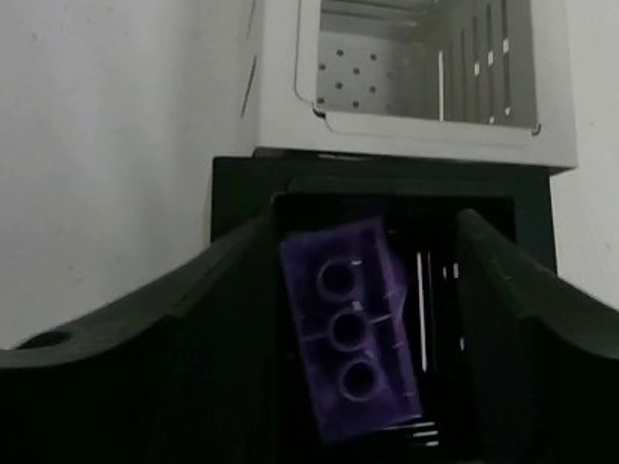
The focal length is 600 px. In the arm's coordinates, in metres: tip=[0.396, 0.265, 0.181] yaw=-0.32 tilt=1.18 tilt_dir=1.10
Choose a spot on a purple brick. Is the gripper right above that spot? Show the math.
Purple brick: at (344, 277)
Spot straight below the gripper: (334, 241)
Offset right in the picture ≈ 0.003 m
Offset up in the picture ≈ -0.010 m
Picture right, in the arm's axes = (cos(yaw), sin(yaw)) = (cos(-0.32), sin(-0.32)) = (0.949, -0.315)
Picture up, in the arm's axes = (-sin(yaw), cos(yaw)) = (0.315, 0.949)
Move = offset right × picture right + offset up × picture up = 0.003 × (0.949, -0.315) + (-0.010) × (0.315, 0.949) = (0.000, -0.010) m
New position = tip + move = (0.396, 0.265) + (0.000, -0.010) = (0.396, 0.255) m
Length of the move = √(0.000² + (-0.010)²) = 0.010 m
Lined up (within 0.02 m)? 0.010 < 0.02, so yes
